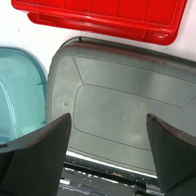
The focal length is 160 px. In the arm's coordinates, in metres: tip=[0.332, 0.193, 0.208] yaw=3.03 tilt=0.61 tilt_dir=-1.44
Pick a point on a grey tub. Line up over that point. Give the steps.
Grey tub: at (135, 102)
Going straight down, the gripper lands at: (121, 85)
Offset right in the picture ~ 0.025 m
Offset up in the picture ~ -0.030 m
Picture right, in the arm's axes = (cos(yaw), sin(yaw)) = (cos(3.03), sin(3.03)) = (-0.994, 0.111)
Picture up, in the arm's axes = (-sin(yaw), cos(yaw)) = (-0.111, -0.994)
Move = offset right * picture right + offset up * picture up = 0.025 * (-0.994, 0.111) + (-0.030) * (-0.111, -0.994) = (-0.022, 0.033) m
Goal = tip + move = (0.332, 0.193) + (-0.022, 0.033) = (0.310, 0.226) m
Length of the move = sqrt((-0.022)**2 + 0.033**2) = 0.040 m
Lined up already (within 0.02 m)? 0.040 >= 0.02, so no
